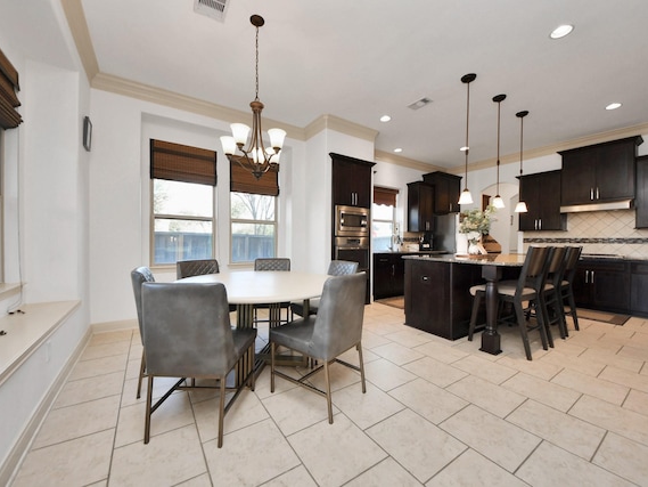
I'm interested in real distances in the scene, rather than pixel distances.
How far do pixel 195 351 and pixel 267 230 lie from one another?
3190 millimetres

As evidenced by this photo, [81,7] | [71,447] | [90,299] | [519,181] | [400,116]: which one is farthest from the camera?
[519,181]

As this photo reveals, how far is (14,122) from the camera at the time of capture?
206 cm

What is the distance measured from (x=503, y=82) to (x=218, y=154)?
3.85 metres

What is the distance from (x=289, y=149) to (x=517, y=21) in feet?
10.4

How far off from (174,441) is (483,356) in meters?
2.58

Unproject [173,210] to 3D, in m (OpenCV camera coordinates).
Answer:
(-2.12, -0.47, 3.69)

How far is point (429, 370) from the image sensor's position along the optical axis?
2.25 m

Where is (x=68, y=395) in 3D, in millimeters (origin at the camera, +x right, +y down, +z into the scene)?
(-1804, 1070, 1848)

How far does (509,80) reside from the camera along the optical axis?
3.04 metres

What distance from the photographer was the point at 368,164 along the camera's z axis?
14.7 feet

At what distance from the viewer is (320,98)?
3.50 meters

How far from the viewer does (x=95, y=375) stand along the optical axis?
6.93 ft

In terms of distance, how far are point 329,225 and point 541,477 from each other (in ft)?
11.0

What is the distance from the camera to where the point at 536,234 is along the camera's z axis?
17.1ft

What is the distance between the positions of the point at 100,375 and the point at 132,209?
1.91m

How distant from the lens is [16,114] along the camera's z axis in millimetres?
2057

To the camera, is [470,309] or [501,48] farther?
[470,309]

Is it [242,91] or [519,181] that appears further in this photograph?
[519,181]

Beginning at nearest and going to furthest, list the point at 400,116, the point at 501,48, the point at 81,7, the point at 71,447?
the point at 71,447, the point at 81,7, the point at 501,48, the point at 400,116

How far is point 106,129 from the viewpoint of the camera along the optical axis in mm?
3046

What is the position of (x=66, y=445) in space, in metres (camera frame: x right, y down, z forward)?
(-1.39, 1.08, 1.41)

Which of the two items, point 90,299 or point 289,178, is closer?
point 90,299
